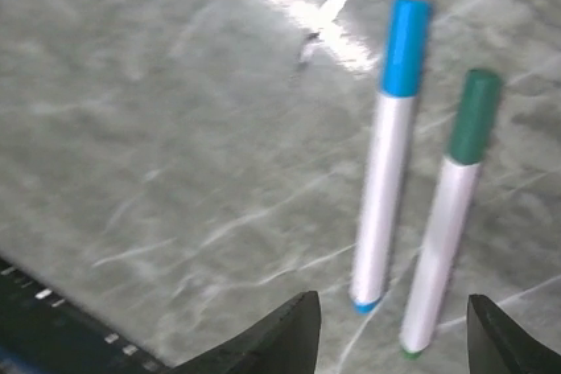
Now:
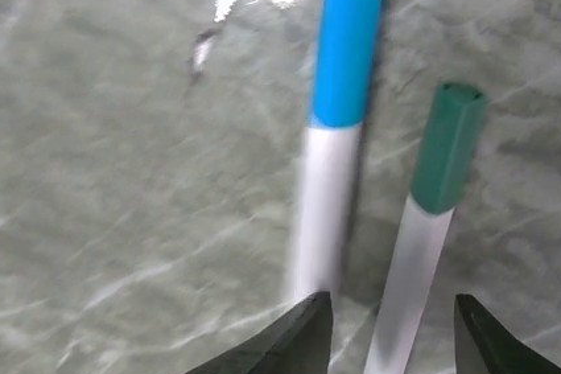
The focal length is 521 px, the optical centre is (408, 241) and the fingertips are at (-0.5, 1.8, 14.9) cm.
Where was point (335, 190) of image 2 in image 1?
[394, 149]
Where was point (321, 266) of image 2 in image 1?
[381, 213]
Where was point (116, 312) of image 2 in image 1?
[223, 251]
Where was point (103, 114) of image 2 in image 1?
[238, 92]
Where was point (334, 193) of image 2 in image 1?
[393, 151]
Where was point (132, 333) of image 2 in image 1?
[232, 270]
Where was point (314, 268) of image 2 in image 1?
[376, 215]
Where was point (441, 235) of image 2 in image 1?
[468, 186]
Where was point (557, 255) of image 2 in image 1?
[560, 209]
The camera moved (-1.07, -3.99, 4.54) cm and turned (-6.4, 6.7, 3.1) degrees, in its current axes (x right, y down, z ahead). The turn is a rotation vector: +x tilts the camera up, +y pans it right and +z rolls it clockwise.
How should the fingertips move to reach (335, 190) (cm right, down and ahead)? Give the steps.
Same point in image 1: (394, 149)
Lens distortion: small
With the camera's turn undone = (394, 149) rotated by (6.4, -6.7, -3.1) degrees = (325, 89)
Parallax in y = 89 - 190 = -101 px
Pixels from centre = 89 - 241 = -152 px
Depth = (focal length * move down - pixels from centre * move ahead) / parallax = (521 * (-3.99) - (-152) * 4.54) / (-101) = (-2078.79 - (-690.08)) / (-101) = -1388.71 / (-101) = 13.7 cm
Right of the camera = (x - centre x) * depth / focal length = (335 - 408) * 13.7 / 521 = -1.9 cm
Down from the camera = (y - centre y) * depth / focal length = (190 - 241) * 13.7 / 521 = -1.3 cm
From the fingertips = (right, down, depth) - fingertips = (-1.9, -1.3, 13.7) - (-0.5, 1.8, 14.9) = (-1.4, -3.1, -1.2) cm
If I closed now, would that point be between the fingertips? no
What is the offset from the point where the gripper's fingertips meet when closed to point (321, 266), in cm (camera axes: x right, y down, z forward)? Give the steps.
Same point in image 1: (381, 213)
Lens distortion: small
With the camera's turn undone = (381, 213) rotated by (6.4, -6.7, -3.1) degrees = (315, 156)
Parallax in y = 156 - 266 = -110 px
Pixels from centre = 156 - 241 = -85 px
Depth = (focal length * move down - pixels from centre * move ahead) / parallax = (521 * (-3.99) - (-85) * 4.54) / (-110) = (-2078.79 - (-385.9)) / (-110) = -1692.89 / (-110) = 15.4 cm
Right of the camera = (x - centre x) * depth / focal length = (321 - 408) * 15.4 / 521 = -2.6 cm
Down from the camera = (y - centre y) * depth / focal length = (266 - 241) * 15.4 / 521 = 0.7 cm
From the fingertips = (right, down, depth) - fingertips = (-2.6, 0.7, 15.4) - (-0.5, 1.8, 14.9) = (-2.1, -1.1, 0.5) cm
If I closed now, would that point be between the fingertips? maybe
